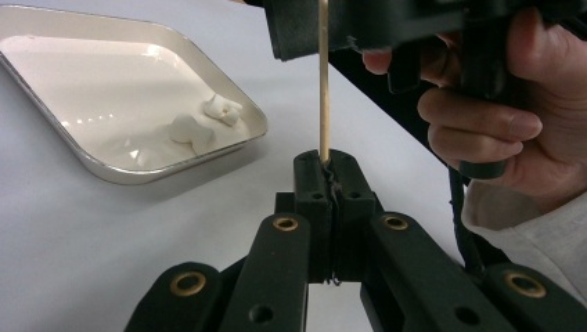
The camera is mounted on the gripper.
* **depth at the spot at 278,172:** 10.0 inches
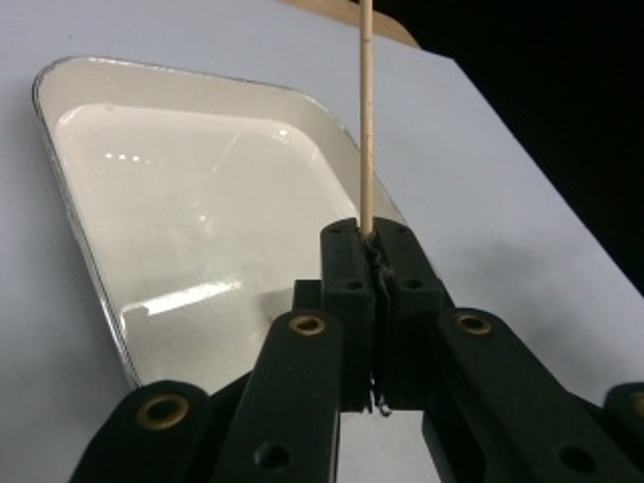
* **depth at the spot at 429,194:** 11.8 inches
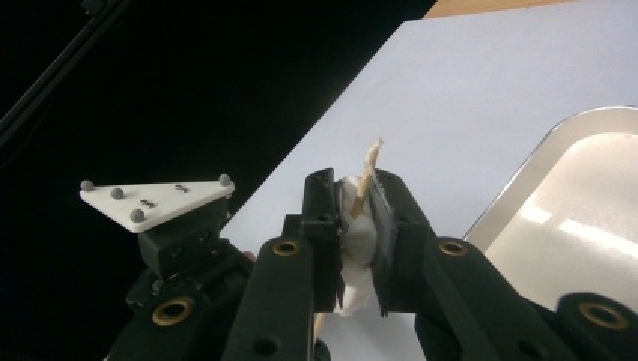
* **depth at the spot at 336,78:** 39.4 inches
